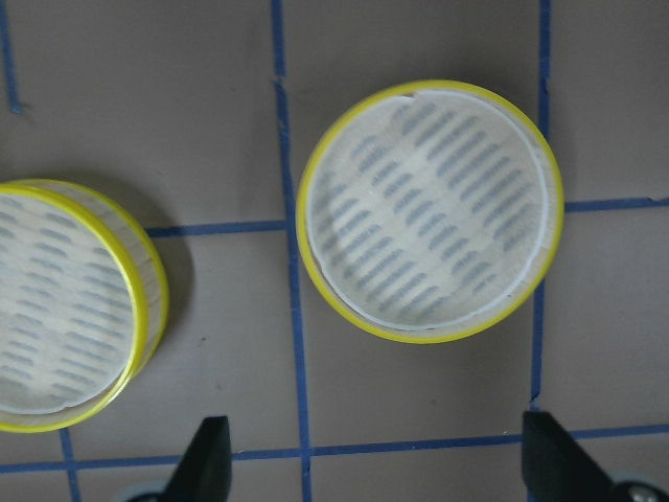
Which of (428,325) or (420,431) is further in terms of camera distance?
(420,431)

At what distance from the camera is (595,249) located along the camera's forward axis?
468 millimetres

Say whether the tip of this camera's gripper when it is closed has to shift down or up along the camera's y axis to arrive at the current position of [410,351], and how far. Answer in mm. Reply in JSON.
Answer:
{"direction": "down", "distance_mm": 43}

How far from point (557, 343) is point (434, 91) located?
0.908 feet

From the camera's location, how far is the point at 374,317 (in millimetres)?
448

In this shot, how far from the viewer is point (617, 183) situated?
0.456 meters

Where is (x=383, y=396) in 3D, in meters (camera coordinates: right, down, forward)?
(0.047, 0.148, 0.494)

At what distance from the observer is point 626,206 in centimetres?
46.0

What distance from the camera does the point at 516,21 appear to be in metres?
0.429

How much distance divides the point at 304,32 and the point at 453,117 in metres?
0.151

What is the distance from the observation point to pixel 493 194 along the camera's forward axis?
0.433m

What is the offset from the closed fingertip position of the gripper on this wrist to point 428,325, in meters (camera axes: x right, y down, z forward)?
(0.073, 0.012, 0.292)

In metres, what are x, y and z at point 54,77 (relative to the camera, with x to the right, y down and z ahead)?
(-0.252, -0.155, 0.434)

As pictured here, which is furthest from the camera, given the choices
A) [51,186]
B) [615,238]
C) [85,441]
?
[85,441]

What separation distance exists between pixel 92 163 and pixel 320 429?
340 millimetres

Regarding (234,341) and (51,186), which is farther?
(234,341)

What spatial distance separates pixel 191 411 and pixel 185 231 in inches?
7.28

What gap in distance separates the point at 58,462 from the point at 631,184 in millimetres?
637

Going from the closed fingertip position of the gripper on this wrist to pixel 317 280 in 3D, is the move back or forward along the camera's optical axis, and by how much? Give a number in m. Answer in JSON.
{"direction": "forward", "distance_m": 0.274}

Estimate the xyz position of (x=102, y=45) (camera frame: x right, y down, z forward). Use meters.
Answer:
(-0.207, -0.182, 0.429)

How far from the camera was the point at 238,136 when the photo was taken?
44.5 cm

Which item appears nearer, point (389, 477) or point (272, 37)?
point (272, 37)

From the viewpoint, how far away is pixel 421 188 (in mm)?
435

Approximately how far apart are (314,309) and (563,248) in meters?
0.249

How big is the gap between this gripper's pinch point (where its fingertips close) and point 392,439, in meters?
0.372

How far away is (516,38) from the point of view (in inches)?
17.01

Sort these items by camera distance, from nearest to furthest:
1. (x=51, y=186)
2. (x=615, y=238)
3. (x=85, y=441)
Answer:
1. (x=51, y=186)
2. (x=615, y=238)
3. (x=85, y=441)
